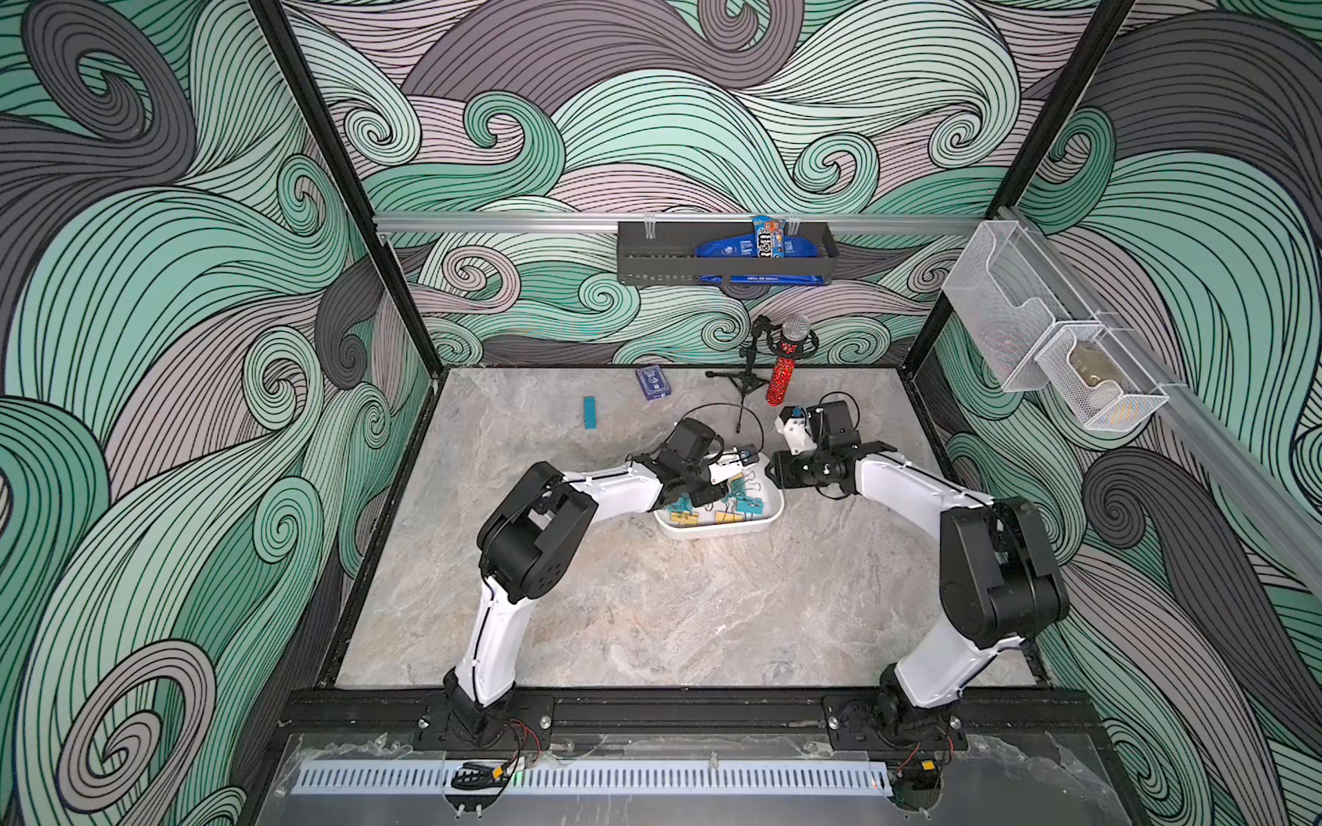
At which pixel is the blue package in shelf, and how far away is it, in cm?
(734, 246), 94.9 cm
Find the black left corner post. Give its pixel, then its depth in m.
(272, 14), 0.714 m
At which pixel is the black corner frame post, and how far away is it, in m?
(1095, 43), 0.742 m
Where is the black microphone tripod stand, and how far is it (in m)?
(766, 337), 0.972 m
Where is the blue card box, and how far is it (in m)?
(654, 384), 1.180 m
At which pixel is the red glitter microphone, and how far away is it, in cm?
(795, 331), 92.4 cm
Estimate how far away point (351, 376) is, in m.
0.946
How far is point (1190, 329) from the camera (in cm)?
62.8
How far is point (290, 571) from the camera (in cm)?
78.3
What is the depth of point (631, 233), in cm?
96.7
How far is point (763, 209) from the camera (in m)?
0.970
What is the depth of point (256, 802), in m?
0.700
